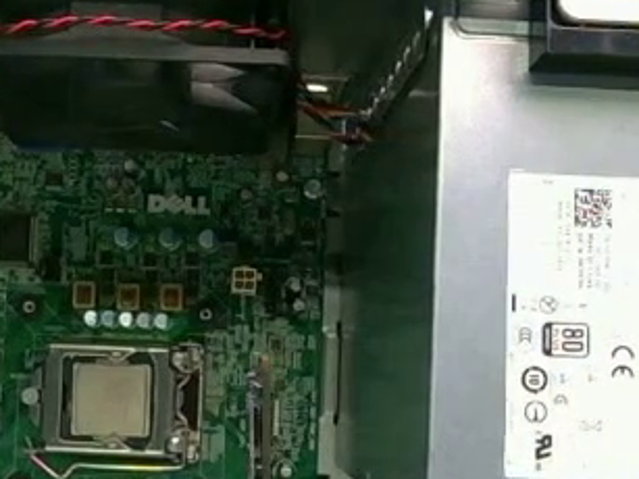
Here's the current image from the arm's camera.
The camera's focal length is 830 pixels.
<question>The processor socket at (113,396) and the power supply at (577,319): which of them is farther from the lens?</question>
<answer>processor socket</answer>
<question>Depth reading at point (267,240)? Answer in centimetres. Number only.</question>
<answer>36</answer>
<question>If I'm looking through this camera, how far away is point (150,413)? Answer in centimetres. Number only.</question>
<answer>33</answer>
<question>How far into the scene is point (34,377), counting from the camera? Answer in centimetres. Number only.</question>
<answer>33</answer>
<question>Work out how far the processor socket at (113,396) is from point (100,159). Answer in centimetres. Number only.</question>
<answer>10</answer>
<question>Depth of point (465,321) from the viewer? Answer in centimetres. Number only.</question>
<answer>22</answer>
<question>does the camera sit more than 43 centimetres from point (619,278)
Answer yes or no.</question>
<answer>no</answer>
